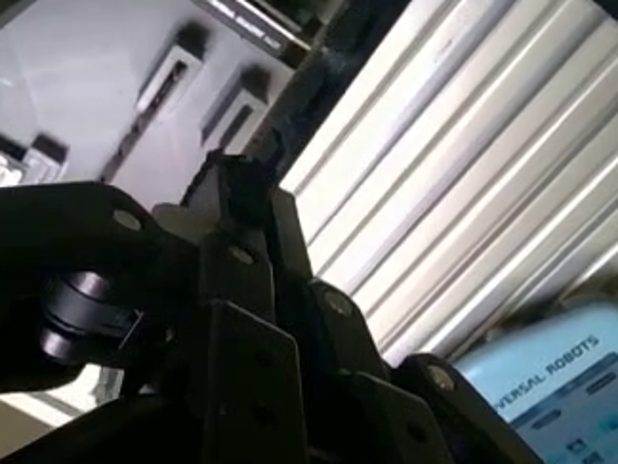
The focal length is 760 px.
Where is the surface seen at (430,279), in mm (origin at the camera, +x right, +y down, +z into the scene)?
(65, 26, 425)

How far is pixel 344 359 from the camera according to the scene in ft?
0.36

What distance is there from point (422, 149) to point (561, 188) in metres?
0.08

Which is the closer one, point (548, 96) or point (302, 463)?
point (302, 463)

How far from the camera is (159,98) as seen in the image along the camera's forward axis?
0.35 meters

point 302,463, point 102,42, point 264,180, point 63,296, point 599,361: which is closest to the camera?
point 302,463

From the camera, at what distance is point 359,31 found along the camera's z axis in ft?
0.49

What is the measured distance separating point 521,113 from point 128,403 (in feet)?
1.09

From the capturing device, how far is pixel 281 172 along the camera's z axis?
15.7cm

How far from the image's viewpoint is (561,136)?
1.284 ft

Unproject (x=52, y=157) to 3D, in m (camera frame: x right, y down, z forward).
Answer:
(-0.127, -0.037, 0.363)

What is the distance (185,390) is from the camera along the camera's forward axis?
0.09 meters

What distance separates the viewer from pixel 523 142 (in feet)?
1.28

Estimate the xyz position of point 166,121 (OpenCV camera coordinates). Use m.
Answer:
(-0.069, -0.054, 0.362)

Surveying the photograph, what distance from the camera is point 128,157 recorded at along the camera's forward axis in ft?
1.21

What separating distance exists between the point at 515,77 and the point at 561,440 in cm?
21.4

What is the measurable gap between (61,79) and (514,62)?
0.21 m

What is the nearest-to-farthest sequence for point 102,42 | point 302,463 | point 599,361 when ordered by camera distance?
point 302,463 < point 102,42 < point 599,361

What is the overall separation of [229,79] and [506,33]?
0.427 feet

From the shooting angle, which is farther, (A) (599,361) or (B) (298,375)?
(A) (599,361)

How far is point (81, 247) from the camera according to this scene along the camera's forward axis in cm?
9.7

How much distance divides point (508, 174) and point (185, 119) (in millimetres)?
166

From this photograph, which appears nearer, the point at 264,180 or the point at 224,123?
the point at 264,180
